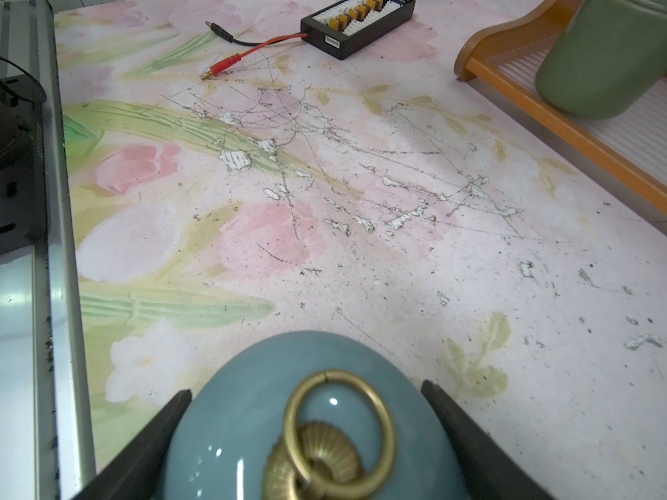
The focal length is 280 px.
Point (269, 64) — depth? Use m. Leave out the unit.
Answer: 0.299
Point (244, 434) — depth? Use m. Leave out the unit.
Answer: 0.062
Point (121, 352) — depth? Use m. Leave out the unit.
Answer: 0.147
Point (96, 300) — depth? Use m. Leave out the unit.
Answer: 0.158
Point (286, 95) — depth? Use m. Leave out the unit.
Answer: 0.274
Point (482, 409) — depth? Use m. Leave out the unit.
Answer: 0.157
